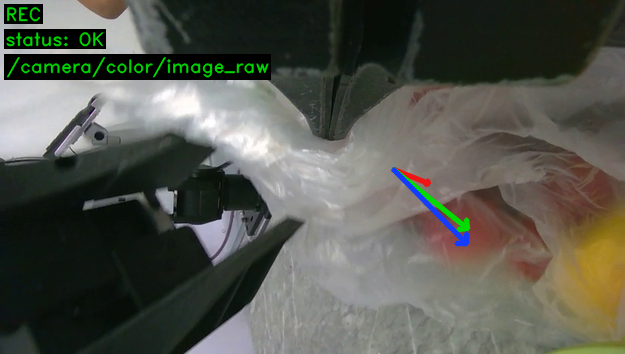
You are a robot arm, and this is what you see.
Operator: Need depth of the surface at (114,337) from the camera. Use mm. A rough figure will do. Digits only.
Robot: 116
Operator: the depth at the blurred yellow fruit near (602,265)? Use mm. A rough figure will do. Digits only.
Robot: 142
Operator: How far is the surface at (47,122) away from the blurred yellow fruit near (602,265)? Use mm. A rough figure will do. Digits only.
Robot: 1424
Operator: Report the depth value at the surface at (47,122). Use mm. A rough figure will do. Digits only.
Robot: 1083
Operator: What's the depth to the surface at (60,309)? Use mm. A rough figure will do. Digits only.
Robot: 128
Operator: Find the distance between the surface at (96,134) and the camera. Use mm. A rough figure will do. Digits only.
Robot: 839
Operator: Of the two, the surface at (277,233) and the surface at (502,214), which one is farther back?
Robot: surface at (502,214)
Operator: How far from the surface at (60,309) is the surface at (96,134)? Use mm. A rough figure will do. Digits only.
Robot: 870
